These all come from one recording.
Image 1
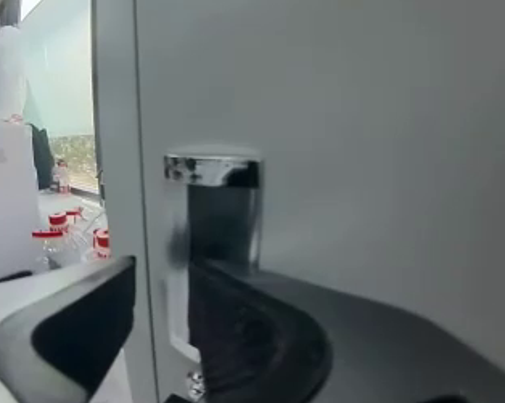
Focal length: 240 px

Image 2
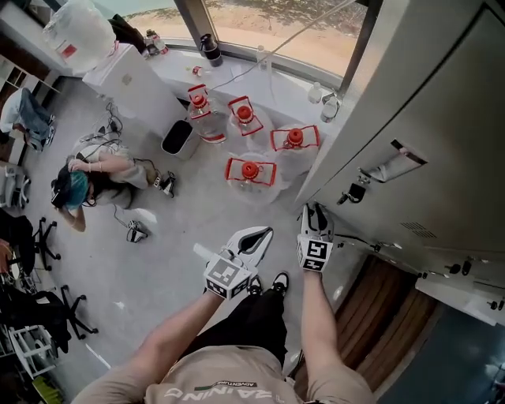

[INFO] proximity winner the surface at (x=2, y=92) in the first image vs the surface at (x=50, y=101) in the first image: surface at (x=2, y=92) in the first image
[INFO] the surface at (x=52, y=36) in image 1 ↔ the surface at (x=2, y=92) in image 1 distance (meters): 0.975
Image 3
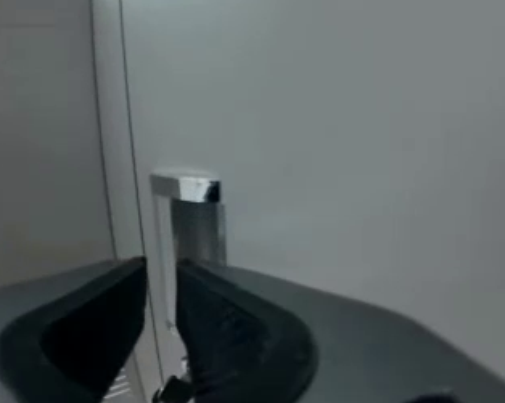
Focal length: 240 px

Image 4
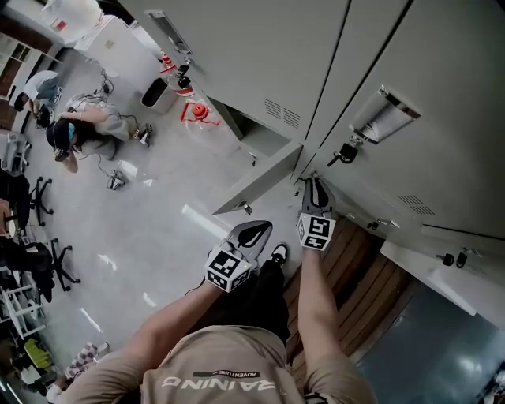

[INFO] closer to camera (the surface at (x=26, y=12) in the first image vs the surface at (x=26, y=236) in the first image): surface at (x=26, y=236) in the first image
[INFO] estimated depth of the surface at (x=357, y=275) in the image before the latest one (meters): 0.090
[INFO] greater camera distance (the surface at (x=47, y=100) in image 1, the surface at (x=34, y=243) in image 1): surface at (x=47, y=100) in image 1
